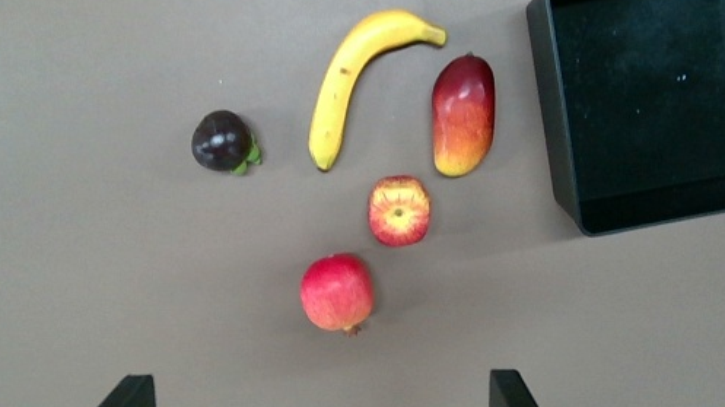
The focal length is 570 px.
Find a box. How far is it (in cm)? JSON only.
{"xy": [680, 59], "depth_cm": 59.0}
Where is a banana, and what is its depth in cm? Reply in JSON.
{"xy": [388, 29], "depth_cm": 55.8}
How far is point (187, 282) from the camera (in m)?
0.635
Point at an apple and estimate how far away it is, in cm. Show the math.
Pixel: (397, 202)
Endpoints: (398, 175), (398, 245)
Apparent size = 245 - 175 = 70 px
Real size ≈ 7.0 cm
Depth = focal length · real size / apparent size = 570 · 7.0 / 70 = 57.0 cm
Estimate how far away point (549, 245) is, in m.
0.621
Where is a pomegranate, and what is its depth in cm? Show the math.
Pixel: (336, 289)
Endpoints: (336, 254), (336, 330)
Apparent size = 330 - 254 = 76 px
Real size ≈ 7.6 cm
Depth = focal length · real size / apparent size = 570 · 7.6 / 76 = 57.0 cm
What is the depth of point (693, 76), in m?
0.592
